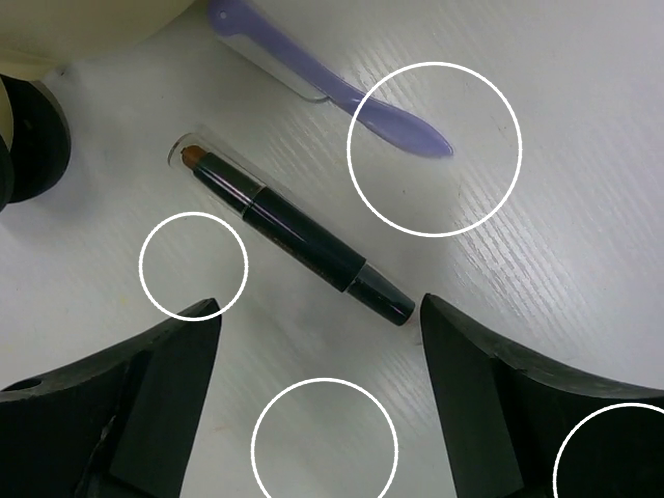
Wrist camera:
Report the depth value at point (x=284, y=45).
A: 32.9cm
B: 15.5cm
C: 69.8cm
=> B
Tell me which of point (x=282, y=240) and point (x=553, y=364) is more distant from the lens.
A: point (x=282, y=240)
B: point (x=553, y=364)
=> A
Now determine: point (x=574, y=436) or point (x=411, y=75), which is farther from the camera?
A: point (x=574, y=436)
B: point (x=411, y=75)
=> B
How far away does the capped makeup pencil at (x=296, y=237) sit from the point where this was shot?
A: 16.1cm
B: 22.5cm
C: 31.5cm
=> A
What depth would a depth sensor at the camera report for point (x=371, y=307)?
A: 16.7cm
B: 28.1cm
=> A
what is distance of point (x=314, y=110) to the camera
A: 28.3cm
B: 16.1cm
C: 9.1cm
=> B
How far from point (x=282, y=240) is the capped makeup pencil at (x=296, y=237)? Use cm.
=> 0.6cm.
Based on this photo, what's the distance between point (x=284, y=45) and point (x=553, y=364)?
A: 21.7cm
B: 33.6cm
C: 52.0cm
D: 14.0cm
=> D
